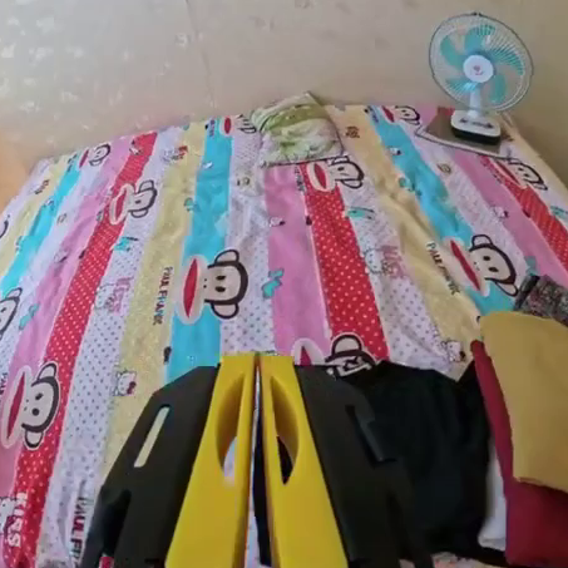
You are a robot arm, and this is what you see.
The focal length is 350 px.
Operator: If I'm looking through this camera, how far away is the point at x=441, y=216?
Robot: It's roughly 81.8 centimetres from the lens.
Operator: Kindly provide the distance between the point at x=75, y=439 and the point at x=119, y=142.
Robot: They're about 121.1 centimetres apart.
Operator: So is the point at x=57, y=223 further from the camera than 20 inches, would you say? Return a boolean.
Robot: True
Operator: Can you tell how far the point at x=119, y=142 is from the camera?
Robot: It's about 131.2 centimetres away.
